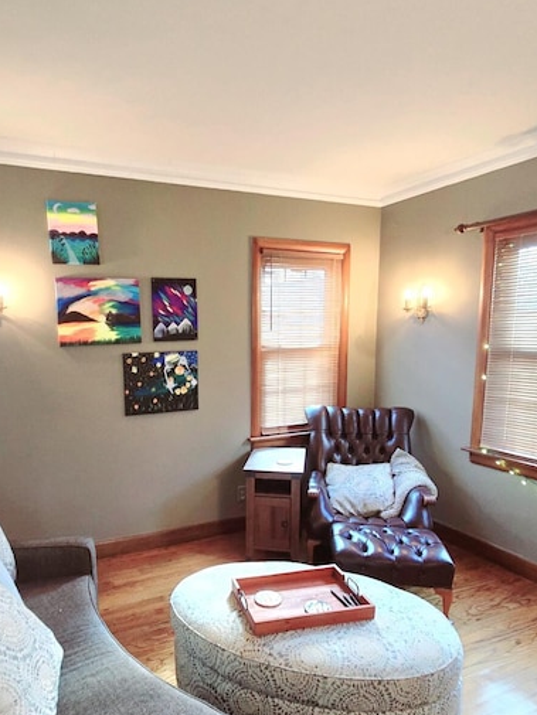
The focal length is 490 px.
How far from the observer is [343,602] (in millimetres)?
1759

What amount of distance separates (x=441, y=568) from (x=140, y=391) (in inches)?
83.7

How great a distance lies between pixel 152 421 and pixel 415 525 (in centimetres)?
185

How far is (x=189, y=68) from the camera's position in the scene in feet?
7.19

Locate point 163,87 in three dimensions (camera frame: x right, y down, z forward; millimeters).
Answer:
(-497, -1217, 2335)

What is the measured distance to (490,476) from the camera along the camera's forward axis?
3.38 metres

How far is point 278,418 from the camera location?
13.0ft

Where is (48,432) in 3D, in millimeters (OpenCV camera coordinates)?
(-1444, 499, 3010)

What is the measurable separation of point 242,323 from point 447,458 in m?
1.82

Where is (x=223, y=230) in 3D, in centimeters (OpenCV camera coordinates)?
(-35, -90, 362)

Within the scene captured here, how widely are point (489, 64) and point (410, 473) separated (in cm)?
221

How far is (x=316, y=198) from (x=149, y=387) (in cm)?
198

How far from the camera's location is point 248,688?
4.71ft

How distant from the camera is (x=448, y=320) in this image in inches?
146

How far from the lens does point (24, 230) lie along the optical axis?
2931mm

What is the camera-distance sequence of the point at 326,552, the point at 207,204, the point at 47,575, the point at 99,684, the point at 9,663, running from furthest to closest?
the point at 207,204
the point at 326,552
the point at 47,575
the point at 99,684
the point at 9,663

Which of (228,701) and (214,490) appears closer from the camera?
(228,701)

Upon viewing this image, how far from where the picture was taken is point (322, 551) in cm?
298

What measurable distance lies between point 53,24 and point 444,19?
1.41 metres

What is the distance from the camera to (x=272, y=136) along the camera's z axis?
3003 millimetres

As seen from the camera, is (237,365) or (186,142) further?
(237,365)

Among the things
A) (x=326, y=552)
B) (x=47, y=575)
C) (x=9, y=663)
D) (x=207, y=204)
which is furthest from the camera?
(x=207, y=204)
